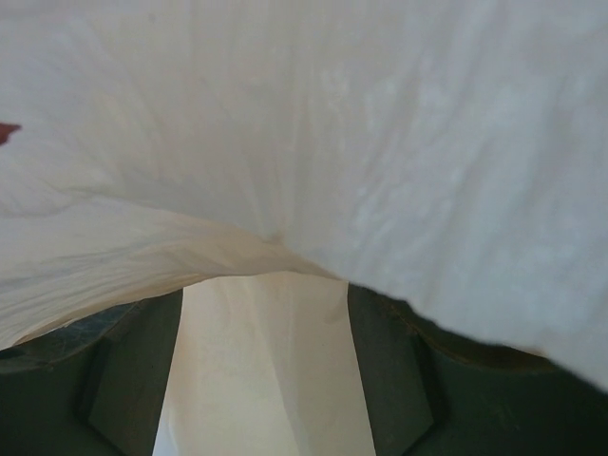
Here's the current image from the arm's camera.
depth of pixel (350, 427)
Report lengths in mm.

167 millimetres

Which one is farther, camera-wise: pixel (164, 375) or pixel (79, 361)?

pixel (164, 375)

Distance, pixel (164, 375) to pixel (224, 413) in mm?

76 millimetres

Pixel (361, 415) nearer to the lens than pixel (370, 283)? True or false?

false

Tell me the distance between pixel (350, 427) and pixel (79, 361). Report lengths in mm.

129 millimetres

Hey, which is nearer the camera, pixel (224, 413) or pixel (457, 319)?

pixel (457, 319)

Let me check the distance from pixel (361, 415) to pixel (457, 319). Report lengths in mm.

60 millimetres

